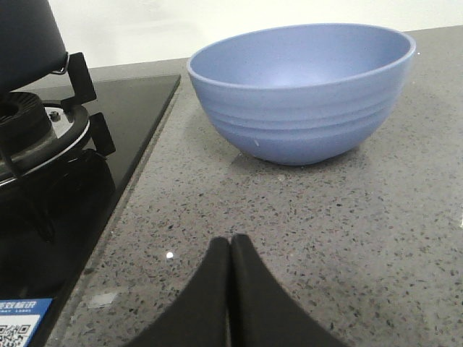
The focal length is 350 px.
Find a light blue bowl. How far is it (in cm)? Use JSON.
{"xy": [304, 95], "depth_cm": 18.2}
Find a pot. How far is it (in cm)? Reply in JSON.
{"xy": [24, 37], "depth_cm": 27.3}
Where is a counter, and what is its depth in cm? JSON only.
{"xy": [346, 238], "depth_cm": 18.8}
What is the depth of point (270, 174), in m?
0.25
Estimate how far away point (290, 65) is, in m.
0.31
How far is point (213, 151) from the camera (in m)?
0.29
